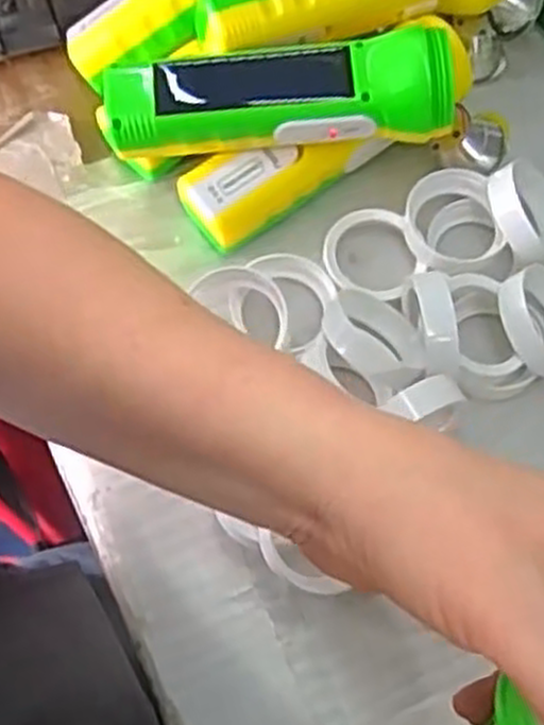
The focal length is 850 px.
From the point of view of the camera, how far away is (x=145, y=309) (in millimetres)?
268

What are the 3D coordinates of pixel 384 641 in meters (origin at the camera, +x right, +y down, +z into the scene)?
(0.049, 0.123, 0.360)

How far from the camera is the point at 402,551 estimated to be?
20.9 centimetres

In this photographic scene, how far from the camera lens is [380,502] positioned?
21.6 cm

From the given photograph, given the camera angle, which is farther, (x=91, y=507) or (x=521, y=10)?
(x=521, y=10)

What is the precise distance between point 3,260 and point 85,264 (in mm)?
27

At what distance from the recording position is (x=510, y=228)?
40.6cm

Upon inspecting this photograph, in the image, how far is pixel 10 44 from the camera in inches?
19.07

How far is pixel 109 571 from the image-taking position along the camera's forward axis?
1.231 feet

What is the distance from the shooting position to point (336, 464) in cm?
22.5

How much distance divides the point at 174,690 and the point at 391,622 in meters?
0.098

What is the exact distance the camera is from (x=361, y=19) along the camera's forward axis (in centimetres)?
42.3

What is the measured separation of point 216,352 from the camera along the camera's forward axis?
25.3cm

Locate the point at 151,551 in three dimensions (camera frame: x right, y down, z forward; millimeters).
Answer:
(-53, 85, 377)

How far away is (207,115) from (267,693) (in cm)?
25.9

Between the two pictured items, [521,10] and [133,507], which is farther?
[521,10]

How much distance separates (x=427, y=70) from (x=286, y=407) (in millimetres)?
215

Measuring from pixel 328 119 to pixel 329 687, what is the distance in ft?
0.830

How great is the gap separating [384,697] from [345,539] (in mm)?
160

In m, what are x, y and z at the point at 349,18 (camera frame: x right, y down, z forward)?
(0.039, -0.165, 0.419)
